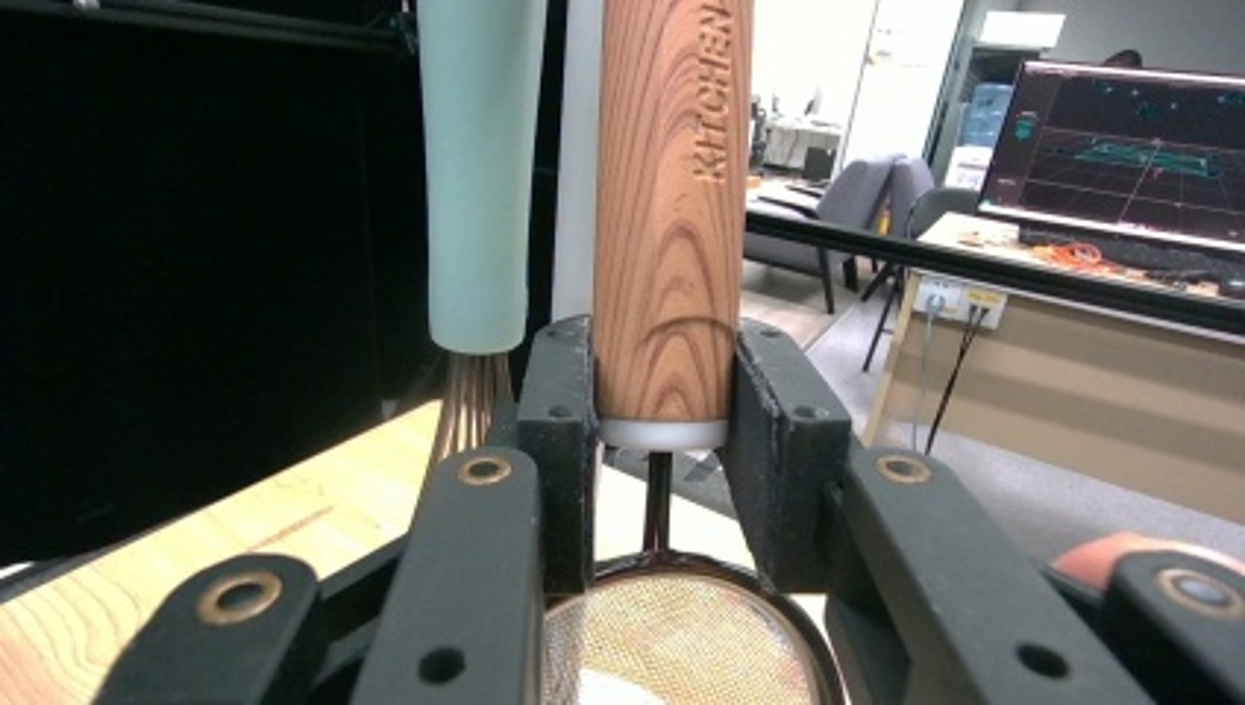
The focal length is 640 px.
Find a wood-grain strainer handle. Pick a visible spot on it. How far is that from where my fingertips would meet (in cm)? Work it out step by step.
Where the fingertips would meet: at (671, 389), depth ≈ 11.2 cm
Wood-grain strainer handle: at (673, 207), depth ≈ 9.1 cm
Ahead = object depth - fingertip depth = 9.1 - 11.2 = -2.1 cm
Right of the fingertips ≈ -0.1 cm
Down from the fingertips ≈ -2.7 cm
Distance = sqrt(ahead^2 + right^2 + down^2) = sqrt((-2.1)^2 + (-0.1)^2 + (-2.7)^2) = 3.4 cm
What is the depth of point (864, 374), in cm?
250.4
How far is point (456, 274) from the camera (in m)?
0.14
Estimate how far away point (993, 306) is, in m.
1.32
